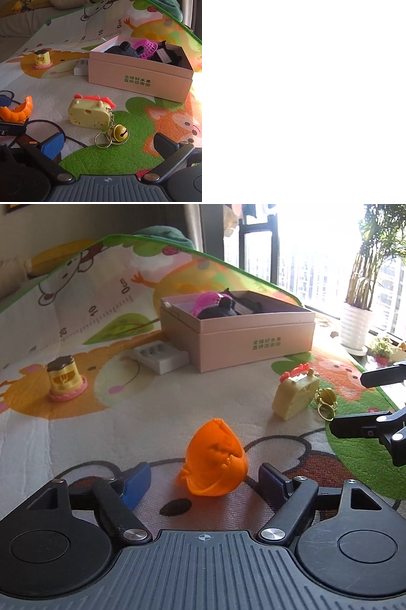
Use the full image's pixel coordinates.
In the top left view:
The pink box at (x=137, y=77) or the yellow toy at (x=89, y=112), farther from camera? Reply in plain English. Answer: The pink box, by depth.
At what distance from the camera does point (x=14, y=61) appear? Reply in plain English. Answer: 41.7 cm, roughly.
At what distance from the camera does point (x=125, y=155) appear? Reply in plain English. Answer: Around 16.8 cm.
